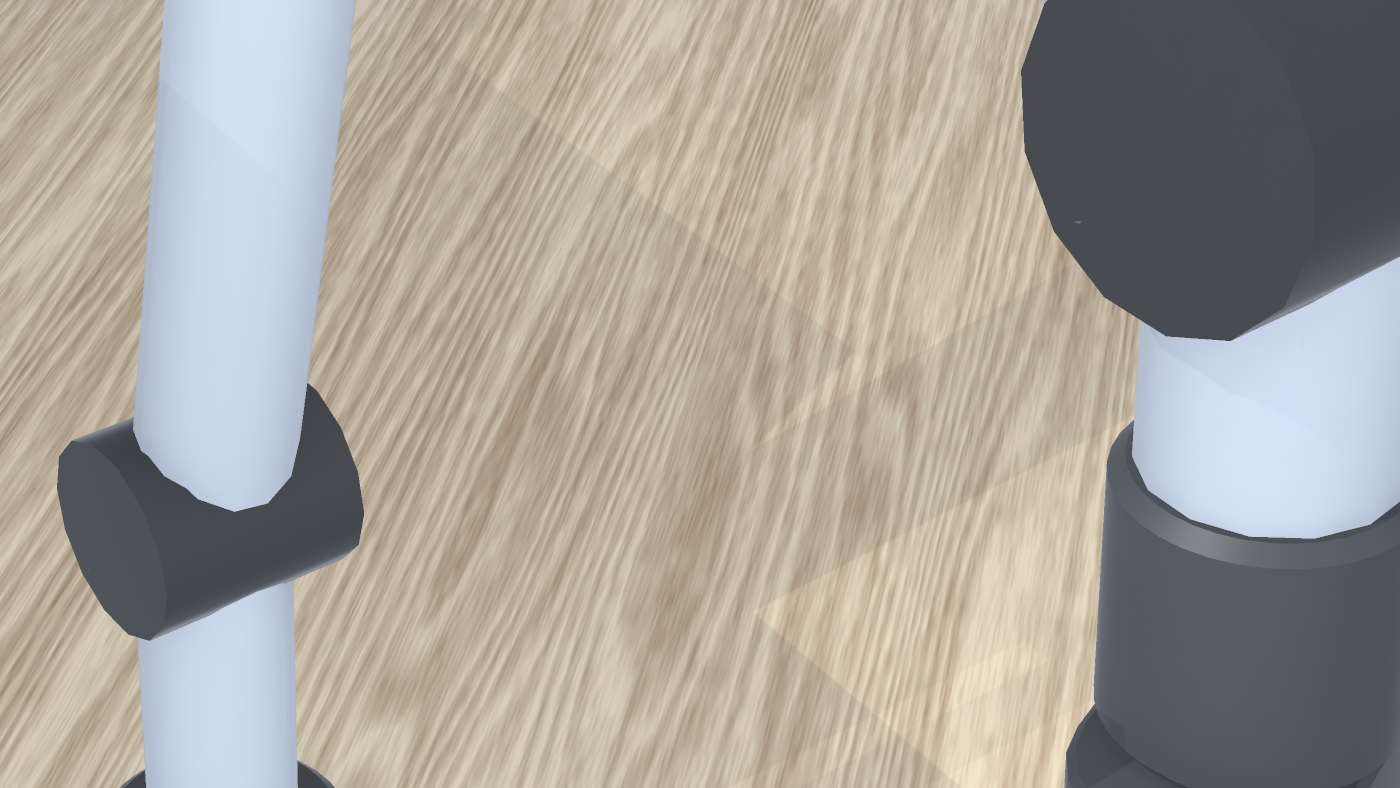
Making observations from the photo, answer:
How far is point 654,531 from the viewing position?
115.1cm

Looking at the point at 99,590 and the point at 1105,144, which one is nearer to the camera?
the point at 1105,144

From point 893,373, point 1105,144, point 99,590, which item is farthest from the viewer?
point 893,373

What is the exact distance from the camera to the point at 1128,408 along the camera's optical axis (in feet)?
4.061

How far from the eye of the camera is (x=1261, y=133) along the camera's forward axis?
1.453 ft

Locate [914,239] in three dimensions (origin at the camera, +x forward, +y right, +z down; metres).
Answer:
(1.335, 0.095, -0.068)

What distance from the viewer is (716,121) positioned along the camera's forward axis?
1409 millimetres

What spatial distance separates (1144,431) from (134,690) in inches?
24.51

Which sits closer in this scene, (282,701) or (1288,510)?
(1288,510)

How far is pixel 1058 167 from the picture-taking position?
480mm

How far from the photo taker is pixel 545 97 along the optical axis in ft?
4.651

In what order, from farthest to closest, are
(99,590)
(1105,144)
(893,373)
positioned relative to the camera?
(893,373) → (99,590) → (1105,144)

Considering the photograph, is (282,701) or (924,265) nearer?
(282,701)

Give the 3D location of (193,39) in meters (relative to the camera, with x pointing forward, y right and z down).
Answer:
(0.744, -0.125, -0.088)

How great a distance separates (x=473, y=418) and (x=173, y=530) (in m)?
0.366

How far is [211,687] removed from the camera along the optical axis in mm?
894

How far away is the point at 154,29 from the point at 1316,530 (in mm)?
1039

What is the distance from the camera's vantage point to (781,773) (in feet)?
3.425

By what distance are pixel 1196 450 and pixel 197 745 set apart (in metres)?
0.484

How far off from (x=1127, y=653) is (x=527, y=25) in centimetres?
99.1

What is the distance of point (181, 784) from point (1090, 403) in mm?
466

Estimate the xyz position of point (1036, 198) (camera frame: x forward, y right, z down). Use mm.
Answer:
(1370, 153, -89)

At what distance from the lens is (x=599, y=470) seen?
1.181 metres
